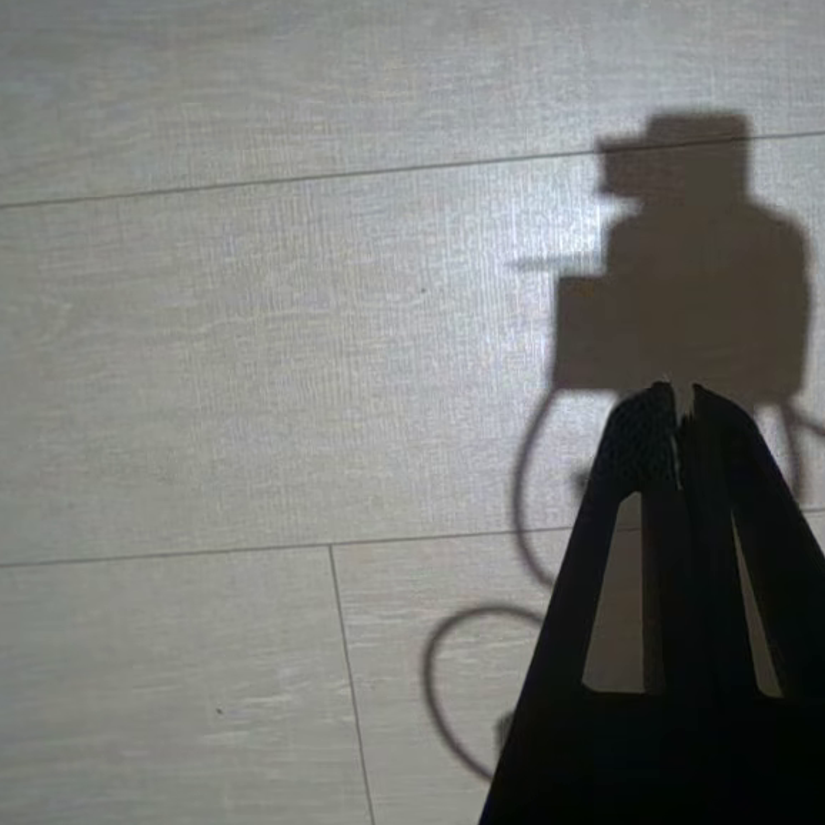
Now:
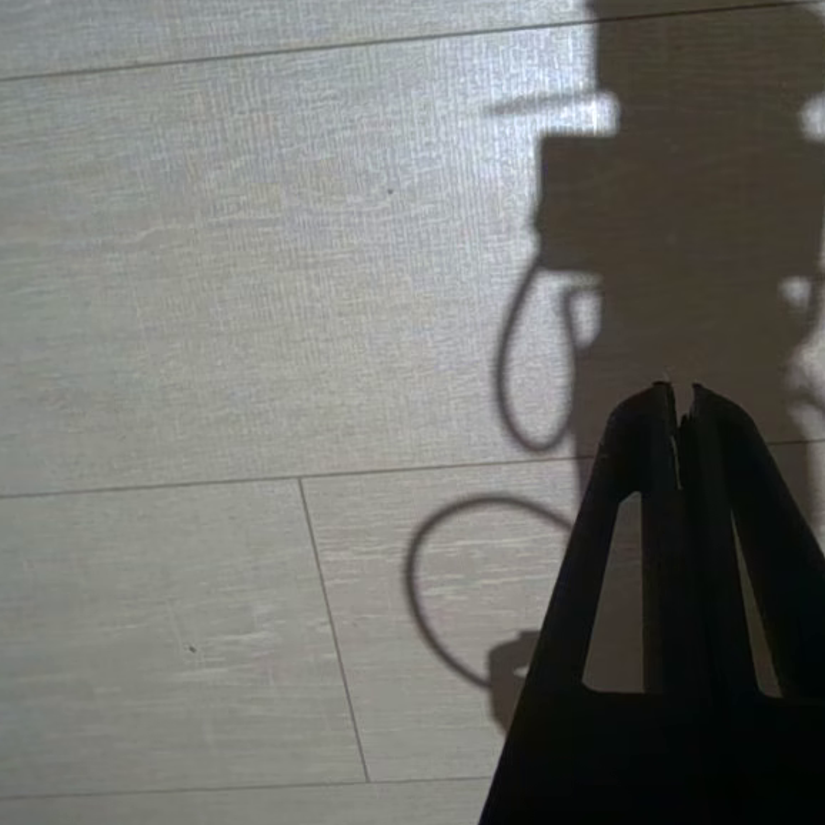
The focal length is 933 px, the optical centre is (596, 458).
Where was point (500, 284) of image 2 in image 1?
[515, 371]
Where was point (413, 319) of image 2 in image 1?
[438, 400]
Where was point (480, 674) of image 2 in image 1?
[488, 737]
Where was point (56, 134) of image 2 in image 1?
[142, 242]
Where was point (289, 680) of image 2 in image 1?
[307, 742]
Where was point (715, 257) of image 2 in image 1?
[702, 347]
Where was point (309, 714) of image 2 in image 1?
[324, 778]
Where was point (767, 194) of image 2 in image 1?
[745, 294]
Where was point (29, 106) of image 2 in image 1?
[121, 219]
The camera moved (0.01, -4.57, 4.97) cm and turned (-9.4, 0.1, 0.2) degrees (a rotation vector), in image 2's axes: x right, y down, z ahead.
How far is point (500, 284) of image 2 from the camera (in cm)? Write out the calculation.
Match in image 1: (515, 371)
Lens distortion: small
With the camera's turn undone = (515, 371) rotated by (9.4, -0.1, -0.2) degrees = (510, 213)
Disparity in y = 213 - 284 = -71 px
Pixels from centre = 213 - 458 = -245 px
Depth = (focal length * move down - pixels from centre * move ahead) / disparity = (933 * (-4.57) - (-245) * 4.97) / (-71) = (-4263.81 - (-1217.65)) / (-71) = -3046.16 / (-71) = 42.9 cm
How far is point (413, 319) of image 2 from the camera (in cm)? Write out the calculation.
Match in image 1: (438, 400)
Lens distortion: small
With the camera's turn undone = (438, 400) rotated by (9.4, -0.1, -0.2) degrees = (432, 244)
Disparity in y = 244 - 319 = -75 px
Pixels from centre = 244 - 458 = -214 px
Depth = (focal length * move down - pixels from centre * move ahead) / disparity = (933 * (-4.57) - (-214) * 4.97) / (-75) = (-4263.81 - (-1063.58)) / (-75) = -3200.23 / (-75) = 42.7 cm
